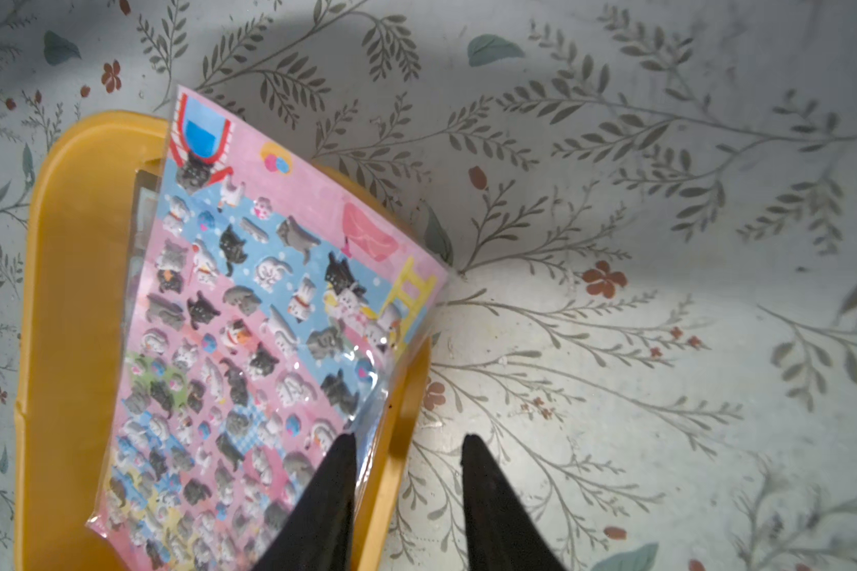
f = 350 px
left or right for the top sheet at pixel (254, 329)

Left.

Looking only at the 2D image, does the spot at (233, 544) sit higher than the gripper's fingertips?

No.

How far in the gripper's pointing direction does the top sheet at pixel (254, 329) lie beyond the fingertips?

~30 mm.

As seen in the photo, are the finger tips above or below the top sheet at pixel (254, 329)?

Below.

